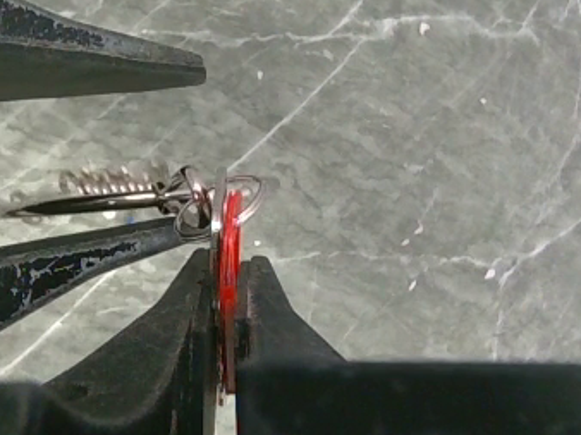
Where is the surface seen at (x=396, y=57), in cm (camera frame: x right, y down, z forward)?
(7.6, -11.5, 48.5)

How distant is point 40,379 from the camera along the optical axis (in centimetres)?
37.6

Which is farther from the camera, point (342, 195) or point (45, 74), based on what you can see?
point (342, 195)

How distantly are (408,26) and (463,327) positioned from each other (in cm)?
22.9

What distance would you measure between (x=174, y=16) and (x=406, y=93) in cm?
18.0

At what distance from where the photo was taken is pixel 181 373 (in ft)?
0.271

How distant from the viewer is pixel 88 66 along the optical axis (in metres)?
0.140

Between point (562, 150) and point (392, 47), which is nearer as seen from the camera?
point (392, 47)

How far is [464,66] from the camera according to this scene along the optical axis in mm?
516

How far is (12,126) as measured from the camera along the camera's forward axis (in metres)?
0.364

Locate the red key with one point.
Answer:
(232, 227)

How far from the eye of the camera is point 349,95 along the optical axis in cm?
46.7

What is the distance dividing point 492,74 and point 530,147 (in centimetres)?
6.9

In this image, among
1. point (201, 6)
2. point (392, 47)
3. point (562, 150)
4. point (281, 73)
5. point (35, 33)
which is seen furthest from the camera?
point (562, 150)

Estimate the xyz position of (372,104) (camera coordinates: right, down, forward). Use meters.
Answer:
(0.057, -0.080, 0.476)

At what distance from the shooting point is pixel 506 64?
53.6 cm

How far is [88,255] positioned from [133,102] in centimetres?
27.8

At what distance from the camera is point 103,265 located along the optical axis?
0.137 metres
